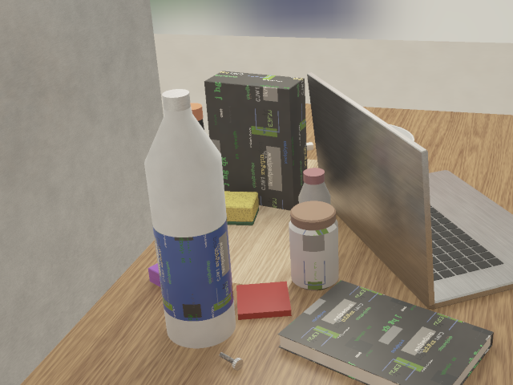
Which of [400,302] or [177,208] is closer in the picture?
[177,208]

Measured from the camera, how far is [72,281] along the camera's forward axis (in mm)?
1540

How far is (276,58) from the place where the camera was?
5263 mm

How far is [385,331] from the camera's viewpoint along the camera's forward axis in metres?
0.887

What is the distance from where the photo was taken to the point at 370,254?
108.8 cm

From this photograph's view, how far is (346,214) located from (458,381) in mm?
389

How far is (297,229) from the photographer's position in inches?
38.46

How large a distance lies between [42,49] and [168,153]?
66.9 cm

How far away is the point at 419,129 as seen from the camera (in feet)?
4.996

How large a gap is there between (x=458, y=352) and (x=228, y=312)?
27.4 cm

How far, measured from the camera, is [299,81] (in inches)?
45.96

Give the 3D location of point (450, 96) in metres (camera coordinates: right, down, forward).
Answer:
(1.121, -0.555, 4.319)

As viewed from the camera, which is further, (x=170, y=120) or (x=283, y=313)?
(x=283, y=313)

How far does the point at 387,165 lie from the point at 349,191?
16.9 cm

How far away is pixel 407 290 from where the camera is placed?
0.998m

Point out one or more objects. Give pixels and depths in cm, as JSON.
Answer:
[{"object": "jar", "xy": [313, 245], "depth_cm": 97.3}, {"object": "laptop", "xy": [398, 205], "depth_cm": 95.4}]

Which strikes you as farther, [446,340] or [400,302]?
[400,302]

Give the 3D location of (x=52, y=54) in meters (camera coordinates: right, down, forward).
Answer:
(-0.384, -0.260, 1.402)
